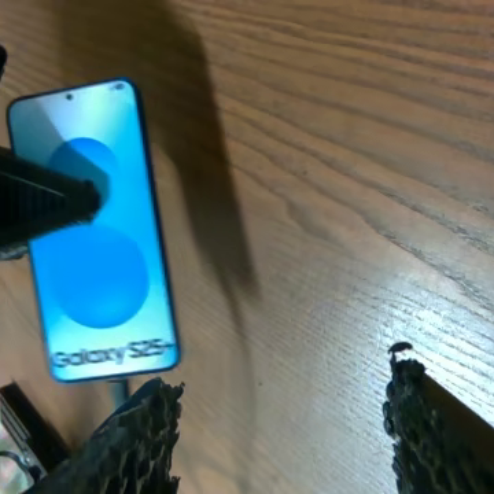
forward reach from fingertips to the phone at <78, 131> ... 6.6 inches
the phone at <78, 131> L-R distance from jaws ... 3.9 inches to the left
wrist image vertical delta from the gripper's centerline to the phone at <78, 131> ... 1.1 inches up
